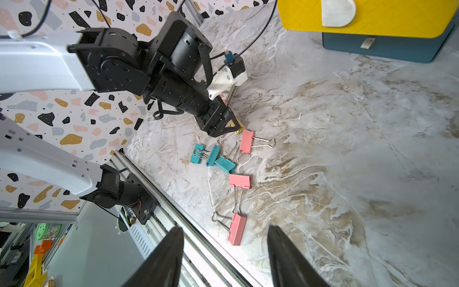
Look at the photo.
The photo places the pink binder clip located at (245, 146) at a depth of 38 centimeters.
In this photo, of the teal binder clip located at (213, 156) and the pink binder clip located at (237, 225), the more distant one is the teal binder clip.
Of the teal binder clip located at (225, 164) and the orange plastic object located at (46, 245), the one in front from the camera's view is the teal binder clip.
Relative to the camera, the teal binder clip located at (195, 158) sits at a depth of 44 centimeters.
